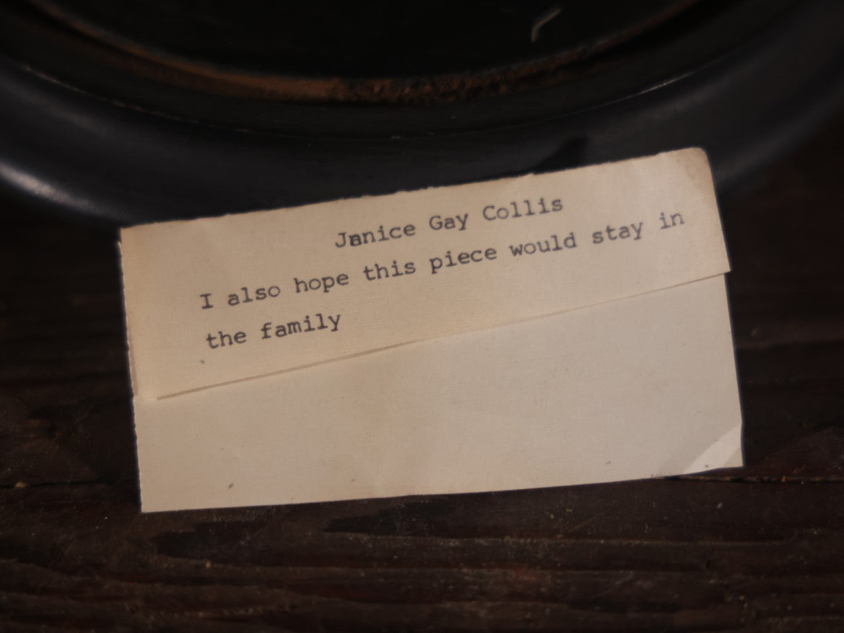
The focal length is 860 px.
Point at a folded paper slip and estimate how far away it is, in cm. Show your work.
Pixel: (434, 339)
Edges: (134, 373), (725, 309)
Size in the image = √((725 − 134)² + (373 − 309)²) = 594 px
True size ≈ 10.2 cm
Depth = focal length × true size / size in the image = 860 × 10.2 / 594 = 14.8 cm
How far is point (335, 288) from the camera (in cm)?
14.9
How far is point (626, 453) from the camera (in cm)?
14.9
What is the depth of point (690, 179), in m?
0.15
